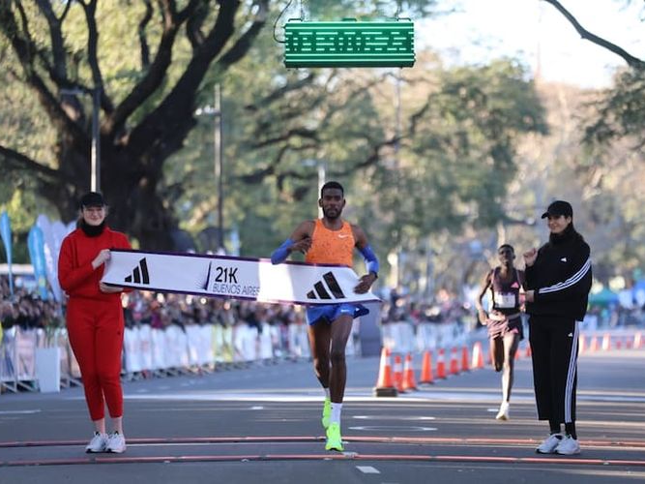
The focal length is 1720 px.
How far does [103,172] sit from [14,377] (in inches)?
431

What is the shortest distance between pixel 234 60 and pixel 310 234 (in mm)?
23238

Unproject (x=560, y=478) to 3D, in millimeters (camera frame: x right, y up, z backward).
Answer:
(1591, -1581, -11513)

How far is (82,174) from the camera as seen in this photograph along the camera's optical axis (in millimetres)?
37958

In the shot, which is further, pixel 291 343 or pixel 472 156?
pixel 472 156

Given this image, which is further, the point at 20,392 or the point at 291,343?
the point at 291,343

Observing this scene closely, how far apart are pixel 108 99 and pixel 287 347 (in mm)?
11911

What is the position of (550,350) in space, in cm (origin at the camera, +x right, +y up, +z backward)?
(181, -86, -1368)

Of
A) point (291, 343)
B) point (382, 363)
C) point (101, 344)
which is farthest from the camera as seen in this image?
point (291, 343)

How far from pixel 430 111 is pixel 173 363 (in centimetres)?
2037

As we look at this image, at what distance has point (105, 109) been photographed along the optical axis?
1461 inches

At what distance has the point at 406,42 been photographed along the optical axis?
897 inches

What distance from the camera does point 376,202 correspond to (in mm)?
66832

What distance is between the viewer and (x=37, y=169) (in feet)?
124

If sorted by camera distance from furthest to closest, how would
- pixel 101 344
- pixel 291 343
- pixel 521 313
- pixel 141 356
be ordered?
1. pixel 291 343
2. pixel 141 356
3. pixel 521 313
4. pixel 101 344

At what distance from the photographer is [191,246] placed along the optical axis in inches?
1704

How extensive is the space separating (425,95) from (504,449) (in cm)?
5229

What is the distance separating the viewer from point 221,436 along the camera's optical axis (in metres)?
15.1

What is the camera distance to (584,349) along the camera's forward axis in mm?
57980

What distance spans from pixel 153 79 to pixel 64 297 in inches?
185

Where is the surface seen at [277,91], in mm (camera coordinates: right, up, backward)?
(-1377, 4556, -52084)

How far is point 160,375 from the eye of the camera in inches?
1382

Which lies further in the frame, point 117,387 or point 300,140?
point 300,140
